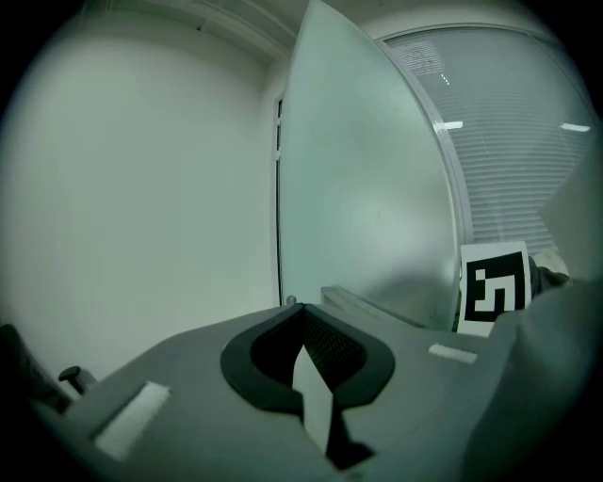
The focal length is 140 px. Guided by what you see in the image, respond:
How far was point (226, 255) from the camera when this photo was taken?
83.1 centimetres

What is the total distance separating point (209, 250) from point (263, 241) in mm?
354

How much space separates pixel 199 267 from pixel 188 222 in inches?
10.62

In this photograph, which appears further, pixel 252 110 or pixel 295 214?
pixel 252 110

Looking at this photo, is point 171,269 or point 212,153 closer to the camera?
point 171,269

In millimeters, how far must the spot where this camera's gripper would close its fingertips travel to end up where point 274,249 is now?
792

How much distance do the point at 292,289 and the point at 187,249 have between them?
640 mm

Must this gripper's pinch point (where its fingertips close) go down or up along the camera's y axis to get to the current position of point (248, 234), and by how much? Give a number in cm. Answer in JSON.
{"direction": "up", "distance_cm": 8.3}

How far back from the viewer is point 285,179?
2.706 feet

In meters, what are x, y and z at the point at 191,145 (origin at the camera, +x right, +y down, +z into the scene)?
(-0.706, -0.598, 0.666)

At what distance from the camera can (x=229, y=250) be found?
841 millimetres

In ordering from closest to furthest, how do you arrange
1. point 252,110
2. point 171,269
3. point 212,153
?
point 171,269, point 212,153, point 252,110

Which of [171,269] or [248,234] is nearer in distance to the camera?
[171,269]

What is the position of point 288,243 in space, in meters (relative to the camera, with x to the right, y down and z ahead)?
(-0.080, 0.023, 0.790)

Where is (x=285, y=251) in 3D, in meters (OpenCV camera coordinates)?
(-0.098, 0.072, 0.804)

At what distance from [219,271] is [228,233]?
9.62 inches

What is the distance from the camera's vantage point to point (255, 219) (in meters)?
0.960

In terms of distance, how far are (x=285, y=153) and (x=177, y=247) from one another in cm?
85.2

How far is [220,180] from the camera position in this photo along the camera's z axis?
82.0 cm

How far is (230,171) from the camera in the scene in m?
0.858

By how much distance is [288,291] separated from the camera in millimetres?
786

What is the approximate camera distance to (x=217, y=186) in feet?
2.637

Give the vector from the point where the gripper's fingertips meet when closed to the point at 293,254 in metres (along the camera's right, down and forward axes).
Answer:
(-0.060, 0.030, 0.656)

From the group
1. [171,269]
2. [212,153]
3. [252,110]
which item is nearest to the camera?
[171,269]

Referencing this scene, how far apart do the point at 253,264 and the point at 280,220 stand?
35.6 cm

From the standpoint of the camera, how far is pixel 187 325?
0.626 metres
